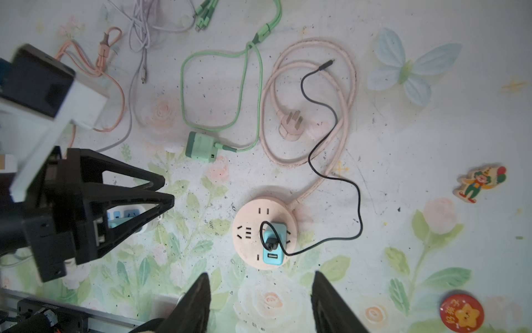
Estimate the gripper-frame move that brings the fingertips to the pink three-prong plug seen at 292,127. Measure in m.
0.050m right; 0.025m up; 0.208m forward.
Would the socket seen at 250,242 remain out ahead of the end effector after it moves 0.07m forward? Yes or no?
Yes.
my fingertips and the clown magnet seen at 479,183: how far apart? Measure in m.
0.318m.
So is the socket seen at 250,242 left of the fingers, or right of them?
Left.
